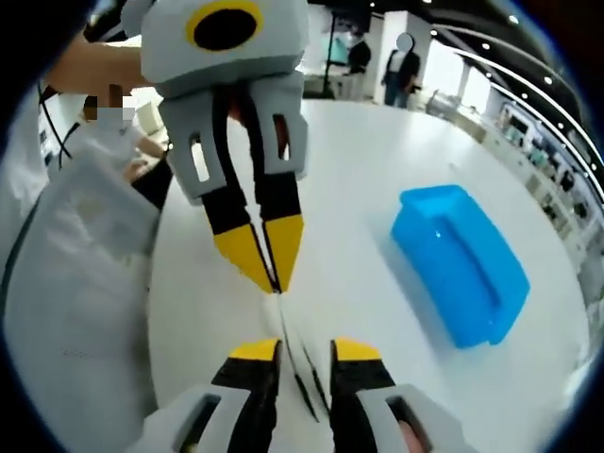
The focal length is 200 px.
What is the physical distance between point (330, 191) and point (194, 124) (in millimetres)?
203

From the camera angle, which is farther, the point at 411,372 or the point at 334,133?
the point at 334,133

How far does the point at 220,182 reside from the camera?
95 mm

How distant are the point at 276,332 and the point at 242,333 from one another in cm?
2.9

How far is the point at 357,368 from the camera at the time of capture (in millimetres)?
71

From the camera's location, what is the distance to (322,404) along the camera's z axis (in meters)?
0.117

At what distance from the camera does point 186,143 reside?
82mm

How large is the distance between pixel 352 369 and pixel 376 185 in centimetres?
26.0

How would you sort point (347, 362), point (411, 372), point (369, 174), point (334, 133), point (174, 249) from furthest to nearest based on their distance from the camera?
point (334, 133), point (369, 174), point (174, 249), point (411, 372), point (347, 362)

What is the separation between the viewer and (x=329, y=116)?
463 millimetres

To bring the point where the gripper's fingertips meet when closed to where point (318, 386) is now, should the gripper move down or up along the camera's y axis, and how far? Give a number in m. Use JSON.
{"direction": "down", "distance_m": 0.050}

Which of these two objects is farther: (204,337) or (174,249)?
(174,249)

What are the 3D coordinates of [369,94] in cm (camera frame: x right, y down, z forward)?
(122.1, -275.8, 289.2)

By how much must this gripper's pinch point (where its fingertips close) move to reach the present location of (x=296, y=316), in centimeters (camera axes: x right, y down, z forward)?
(-1.0, 0.2, 3.6)

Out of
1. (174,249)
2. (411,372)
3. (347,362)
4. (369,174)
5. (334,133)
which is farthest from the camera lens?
(334,133)

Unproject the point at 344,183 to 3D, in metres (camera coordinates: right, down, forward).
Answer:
(0.057, -0.082, 0.272)

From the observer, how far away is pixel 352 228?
8.74 inches

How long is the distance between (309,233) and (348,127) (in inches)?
13.50

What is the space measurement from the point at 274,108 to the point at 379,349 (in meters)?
0.188

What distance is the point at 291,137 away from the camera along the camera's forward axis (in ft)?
0.312

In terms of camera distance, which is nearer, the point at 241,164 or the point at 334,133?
the point at 241,164

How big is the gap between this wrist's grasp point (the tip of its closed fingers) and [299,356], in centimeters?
3.4

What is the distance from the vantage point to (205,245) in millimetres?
200

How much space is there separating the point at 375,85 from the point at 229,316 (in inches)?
163.66

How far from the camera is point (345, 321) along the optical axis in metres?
0.160

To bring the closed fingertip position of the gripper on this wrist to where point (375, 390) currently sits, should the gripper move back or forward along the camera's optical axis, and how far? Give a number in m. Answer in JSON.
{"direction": "back", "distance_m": 0.071}

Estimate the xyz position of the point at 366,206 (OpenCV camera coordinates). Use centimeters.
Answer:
(8.0, -4.5, 24.6)
